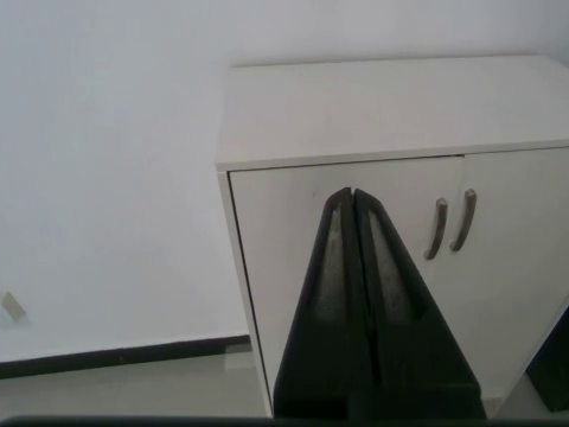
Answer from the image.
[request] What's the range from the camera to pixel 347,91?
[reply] ~479 millimetres
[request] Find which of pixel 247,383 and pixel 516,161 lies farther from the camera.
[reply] pixel 247,383
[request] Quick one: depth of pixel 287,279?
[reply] ~456 millimetres
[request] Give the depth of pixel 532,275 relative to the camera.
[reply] ~510 millimetres
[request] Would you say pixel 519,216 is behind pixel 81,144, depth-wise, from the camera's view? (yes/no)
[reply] no
